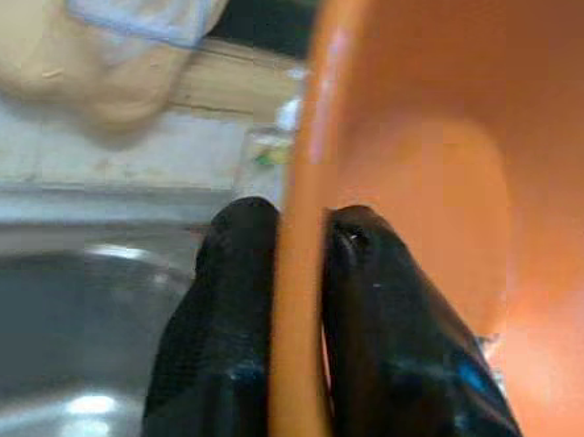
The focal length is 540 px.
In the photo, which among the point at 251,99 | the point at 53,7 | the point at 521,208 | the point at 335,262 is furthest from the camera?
the point at 251,99

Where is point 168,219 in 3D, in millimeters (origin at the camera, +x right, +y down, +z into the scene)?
(-118, 1, 498)

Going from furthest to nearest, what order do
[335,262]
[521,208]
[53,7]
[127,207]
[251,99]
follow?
[251,99]
[127,207]
[53,7]
[521,208]
[335,262]

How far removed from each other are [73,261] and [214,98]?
0.226 metres

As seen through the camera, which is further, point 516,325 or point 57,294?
point 57,294

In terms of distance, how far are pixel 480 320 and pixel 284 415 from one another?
89 mm

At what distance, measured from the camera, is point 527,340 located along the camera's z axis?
141 mm

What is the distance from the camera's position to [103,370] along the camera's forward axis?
448 millimetres

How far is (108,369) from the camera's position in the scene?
1.472 ft

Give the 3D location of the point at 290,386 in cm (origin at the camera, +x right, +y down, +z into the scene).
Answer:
(0.0, 1.9, 6.1)

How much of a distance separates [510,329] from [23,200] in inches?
15.85

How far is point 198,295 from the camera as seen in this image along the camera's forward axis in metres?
0.067

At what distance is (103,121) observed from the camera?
45.7 cm

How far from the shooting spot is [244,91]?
1.837 feet

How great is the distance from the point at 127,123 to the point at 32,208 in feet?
0.364

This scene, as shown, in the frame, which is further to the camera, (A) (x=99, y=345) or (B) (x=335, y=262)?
(A) (x=99, y=345)

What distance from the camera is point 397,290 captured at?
66 millimetres

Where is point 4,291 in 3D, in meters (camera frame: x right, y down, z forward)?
(-0.214, 0.055, 0.382)

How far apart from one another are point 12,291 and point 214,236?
1.213ft

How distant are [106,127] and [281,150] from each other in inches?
6.30

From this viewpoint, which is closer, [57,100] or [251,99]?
[57,100]

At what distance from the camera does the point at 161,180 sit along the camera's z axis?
53.0cm

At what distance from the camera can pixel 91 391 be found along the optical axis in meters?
0.449
